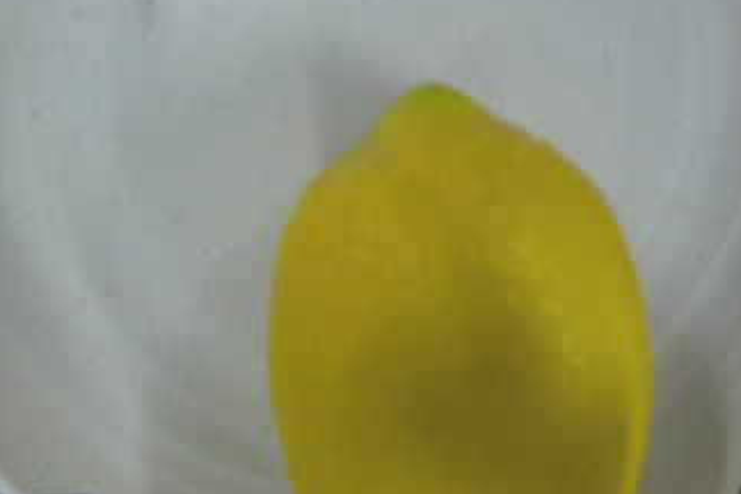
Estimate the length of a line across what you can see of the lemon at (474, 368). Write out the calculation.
True size ≈ 6.2 cm
Edge pixels: (268, 368), (652, 368)
Size in the image = 652 − 268 = 384 px
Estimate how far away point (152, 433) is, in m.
0.202
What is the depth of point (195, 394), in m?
0.206
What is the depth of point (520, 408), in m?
0.154
